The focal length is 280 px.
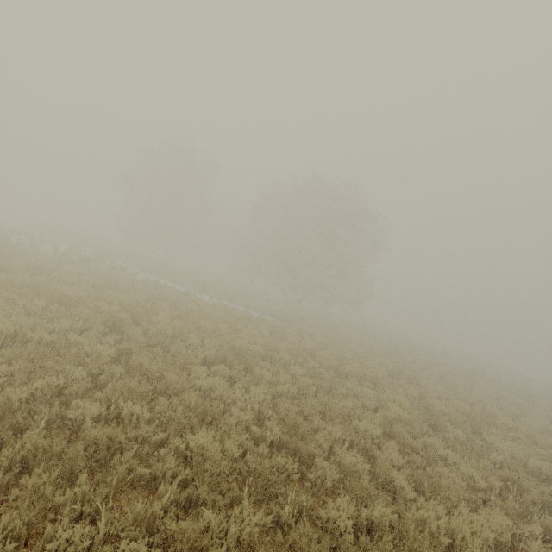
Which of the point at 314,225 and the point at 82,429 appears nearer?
the point at 82,429

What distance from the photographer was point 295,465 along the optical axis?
15.3 feet

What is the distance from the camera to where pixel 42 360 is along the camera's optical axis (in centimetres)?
555

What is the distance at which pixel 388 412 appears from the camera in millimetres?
7949

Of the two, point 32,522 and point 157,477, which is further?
point 157,477

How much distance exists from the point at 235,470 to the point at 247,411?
1.51 meters

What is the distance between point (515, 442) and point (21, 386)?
542 inches

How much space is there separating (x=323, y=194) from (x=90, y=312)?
2975 cm

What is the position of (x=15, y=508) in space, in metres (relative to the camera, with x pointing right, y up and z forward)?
(-2.89, -2.59, 3.07)

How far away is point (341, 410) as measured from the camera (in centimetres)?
719

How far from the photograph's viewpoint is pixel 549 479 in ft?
23.8

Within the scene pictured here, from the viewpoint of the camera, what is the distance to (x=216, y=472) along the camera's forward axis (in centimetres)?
435

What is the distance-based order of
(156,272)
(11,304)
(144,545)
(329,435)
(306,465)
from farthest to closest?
(156,272), (11,304), (329,435), (306,465), (144,545)

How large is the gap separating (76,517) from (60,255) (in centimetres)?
1806

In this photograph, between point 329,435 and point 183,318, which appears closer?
point 329,435

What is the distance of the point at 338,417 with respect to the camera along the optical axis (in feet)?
23.5

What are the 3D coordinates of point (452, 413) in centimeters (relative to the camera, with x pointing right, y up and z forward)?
(654, -510, 1023)

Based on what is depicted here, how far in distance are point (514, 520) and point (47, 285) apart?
1437 cm

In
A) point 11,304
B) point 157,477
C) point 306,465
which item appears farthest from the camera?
point 11,304

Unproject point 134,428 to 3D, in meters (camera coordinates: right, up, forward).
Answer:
(-2.37, -2.56, 4.63)

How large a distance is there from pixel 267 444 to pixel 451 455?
4.98 metres

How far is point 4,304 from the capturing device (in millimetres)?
7973
